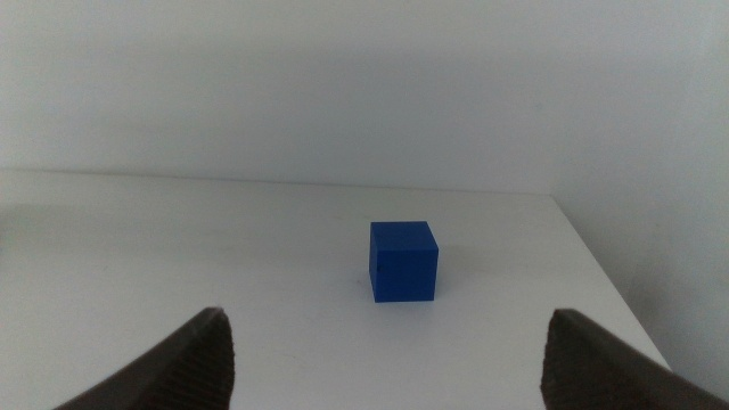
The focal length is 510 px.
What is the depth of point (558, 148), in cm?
62.9
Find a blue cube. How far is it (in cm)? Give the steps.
Location: (403, 261)
Edges: (403, 221), (403, 301)
Apparent size = 301 - 221 = 80 px
True size ≈ 6.8 cm
Distance = focal length * true size / apparent size = 510 * 6.8 / 80 = 43.4 cm
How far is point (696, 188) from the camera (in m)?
0.567
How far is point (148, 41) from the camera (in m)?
0.610
